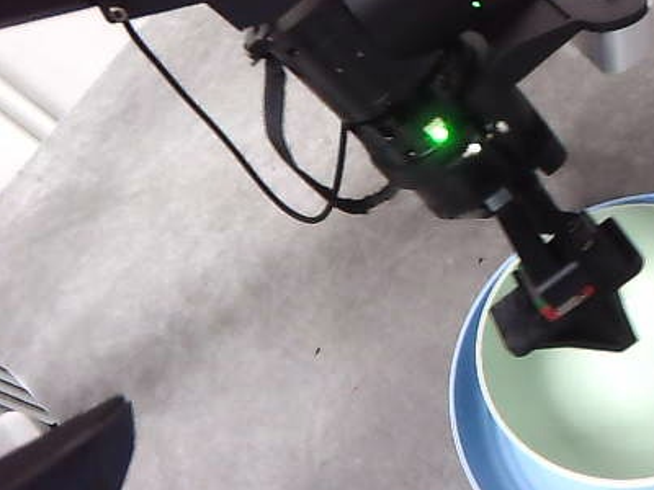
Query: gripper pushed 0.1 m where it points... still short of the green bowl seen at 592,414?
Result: Yes
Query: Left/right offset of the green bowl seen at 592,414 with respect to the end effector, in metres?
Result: Something like 0.096 m to the right.
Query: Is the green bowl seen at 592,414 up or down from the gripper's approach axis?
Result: Go down.
